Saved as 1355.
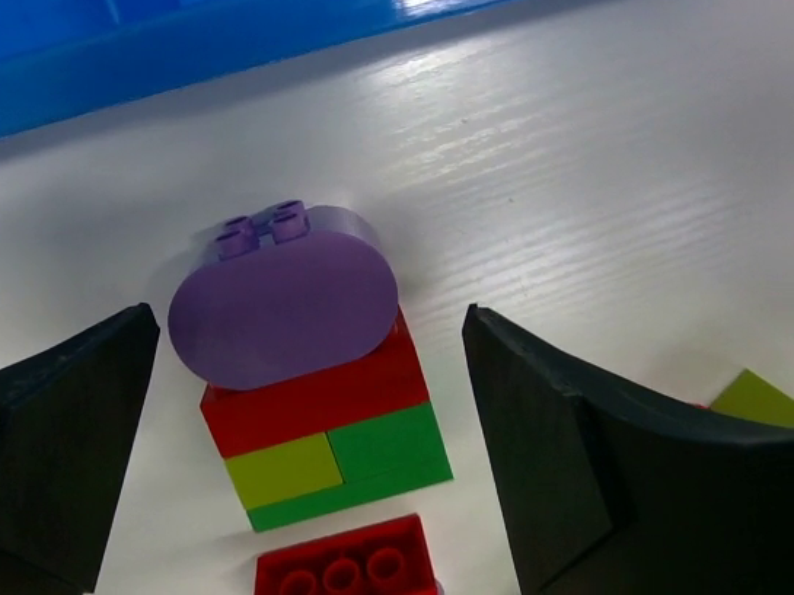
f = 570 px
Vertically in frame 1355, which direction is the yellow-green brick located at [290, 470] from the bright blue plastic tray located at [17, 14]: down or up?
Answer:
down
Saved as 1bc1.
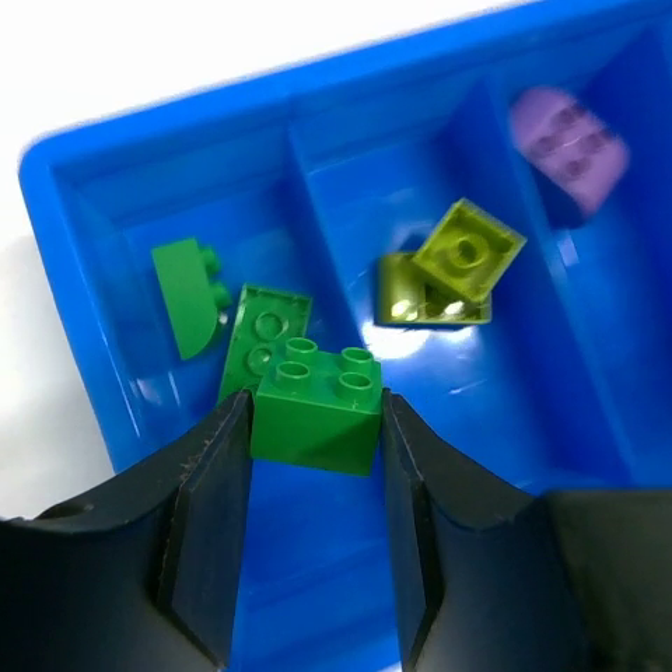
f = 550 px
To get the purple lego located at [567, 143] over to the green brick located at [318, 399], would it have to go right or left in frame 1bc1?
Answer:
left
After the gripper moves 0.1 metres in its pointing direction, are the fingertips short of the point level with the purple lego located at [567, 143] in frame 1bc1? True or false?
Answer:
True
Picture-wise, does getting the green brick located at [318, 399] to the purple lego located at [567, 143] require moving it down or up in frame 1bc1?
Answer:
up
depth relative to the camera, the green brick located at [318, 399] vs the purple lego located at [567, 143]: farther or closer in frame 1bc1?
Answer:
closer
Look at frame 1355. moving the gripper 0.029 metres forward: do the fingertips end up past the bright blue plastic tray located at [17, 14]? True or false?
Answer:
False
